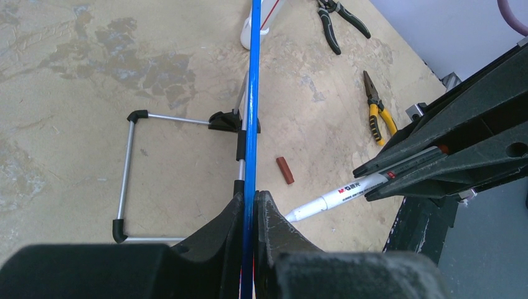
Measured left/right from the fingertips, the marker @ <367, 183> sits 6.9cm to the right.
In this image, the depth of the marker @ <367, 183> is roughly 16.3cm.
